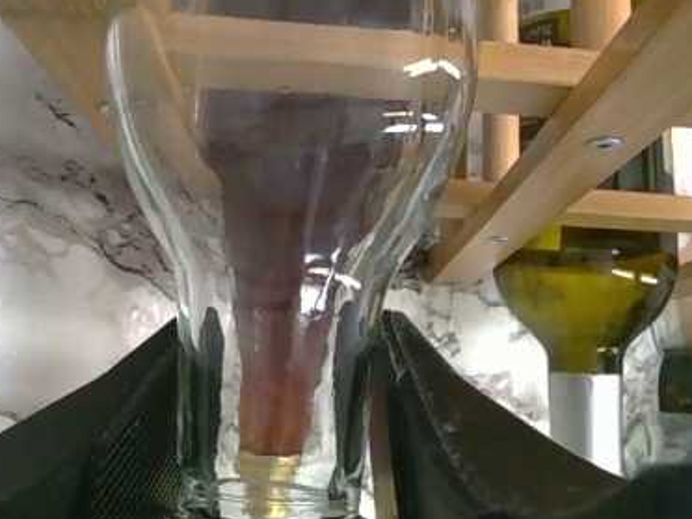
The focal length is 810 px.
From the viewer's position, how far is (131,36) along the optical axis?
4.18 inches

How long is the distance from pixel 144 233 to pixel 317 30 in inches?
7.09

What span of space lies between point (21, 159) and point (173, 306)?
7.1 cm

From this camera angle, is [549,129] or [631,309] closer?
[549,129]

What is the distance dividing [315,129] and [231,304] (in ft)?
0.088

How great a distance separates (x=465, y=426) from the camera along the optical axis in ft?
0.299

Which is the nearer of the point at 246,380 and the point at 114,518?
the point at 114,518

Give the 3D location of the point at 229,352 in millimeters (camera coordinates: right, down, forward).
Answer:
(-16, 13, 112)

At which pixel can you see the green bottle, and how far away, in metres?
[588, 302], 0.314 metres

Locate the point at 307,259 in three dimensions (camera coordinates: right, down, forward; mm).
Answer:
(-5, 0, 109)

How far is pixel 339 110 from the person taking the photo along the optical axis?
0.340ft

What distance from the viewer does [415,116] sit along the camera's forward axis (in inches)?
4.25

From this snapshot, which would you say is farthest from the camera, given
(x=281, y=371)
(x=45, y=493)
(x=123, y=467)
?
(x=281, y=371)

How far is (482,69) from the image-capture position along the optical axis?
0.164m

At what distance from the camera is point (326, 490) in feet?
0.370

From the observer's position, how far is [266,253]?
0.108 m

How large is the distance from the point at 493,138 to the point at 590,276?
7.4 cm

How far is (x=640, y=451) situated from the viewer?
557 millimetres
